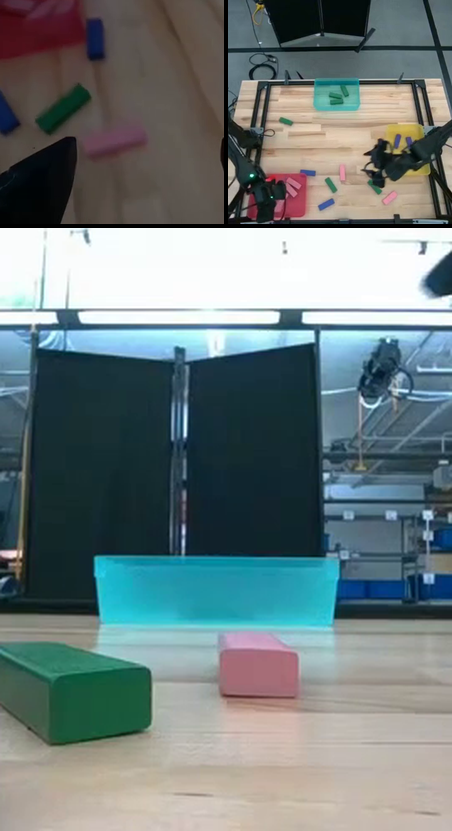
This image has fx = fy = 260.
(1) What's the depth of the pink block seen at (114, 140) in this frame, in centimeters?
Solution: 30.2 cm
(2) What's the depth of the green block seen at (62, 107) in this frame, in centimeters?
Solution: 33.1 cm
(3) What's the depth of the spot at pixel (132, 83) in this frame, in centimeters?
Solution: 35.6 cm
